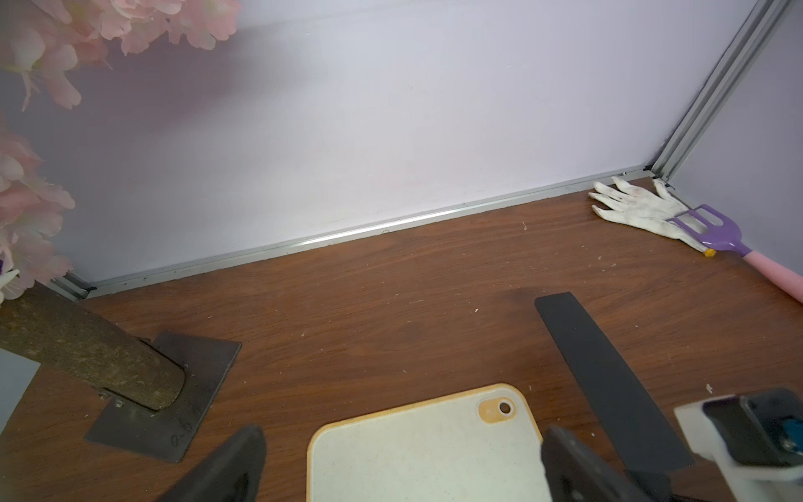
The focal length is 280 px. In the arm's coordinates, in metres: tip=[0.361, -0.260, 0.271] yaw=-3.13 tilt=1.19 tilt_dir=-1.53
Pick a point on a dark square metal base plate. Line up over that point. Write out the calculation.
Dark square metal base plate: at (203, 377)
Going straight down, the gripper lands at: (419, 492)
Error right in the picture ≈ -0.282 m
Error up in the picture ≈ 0.118 m
Picture right, in the arm's axes = (cos(yaw), sin(yaw)) = (cos(-3.13), sin(-3.13)) = (-1.000, -0.012)
Picture up, in the arm's axes = (-sin(yaw), cos(yaw)) = (0.012, -1.000)
Move = error right * picture right + error up * picture up = -0.282 * (-1.000, -0.012) + 0.118 * (0.012, -1.000) = (0.283, -0.115) m
New position = tip + move = (0.361, -0.260) + (0.283, -0.115) = (0.644, -0.375) m
Length of the move = sqrt(0.283^2 + (-0.115)^2) = 0.305 m
Lined up to begin with (within 0.02 m)? 0.305 >= 0.02, so no
